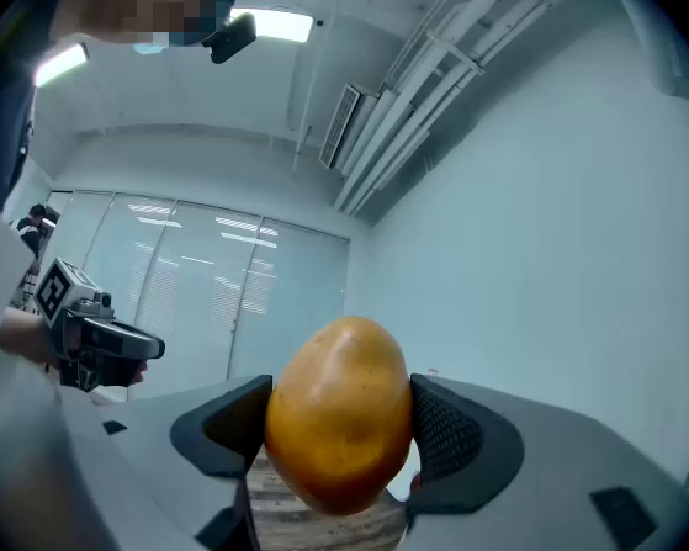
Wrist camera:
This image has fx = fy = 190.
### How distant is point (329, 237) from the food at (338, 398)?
That's roughly 244.5 centimeters.

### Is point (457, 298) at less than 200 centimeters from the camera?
yes

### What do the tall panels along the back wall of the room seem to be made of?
They seem to be made of glass.

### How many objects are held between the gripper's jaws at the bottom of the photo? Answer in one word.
One

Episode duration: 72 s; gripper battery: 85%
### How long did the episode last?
The episode lasted 72 s.

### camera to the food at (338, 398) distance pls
Around 5.2 centimeters.

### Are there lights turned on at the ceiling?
Yes, they are on.

